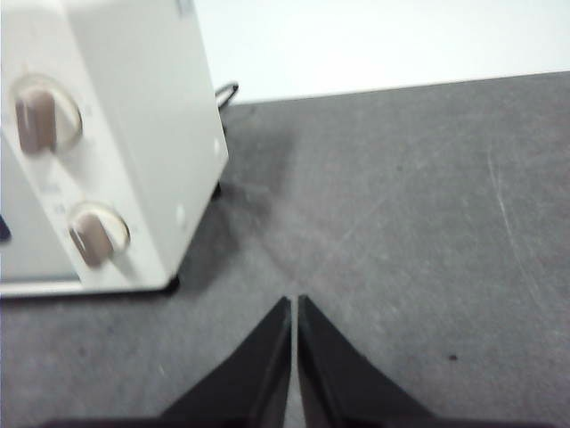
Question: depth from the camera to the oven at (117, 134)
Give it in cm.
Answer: about 22.6 centimeters

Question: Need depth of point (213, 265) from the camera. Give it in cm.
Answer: about 33.9 centimeters

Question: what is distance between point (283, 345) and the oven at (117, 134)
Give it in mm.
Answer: about 179 millimeters

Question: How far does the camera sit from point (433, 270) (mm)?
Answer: about 305 millimeters

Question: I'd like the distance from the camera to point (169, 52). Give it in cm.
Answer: about 29.8 centimeters

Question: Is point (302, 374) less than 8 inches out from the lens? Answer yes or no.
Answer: yes

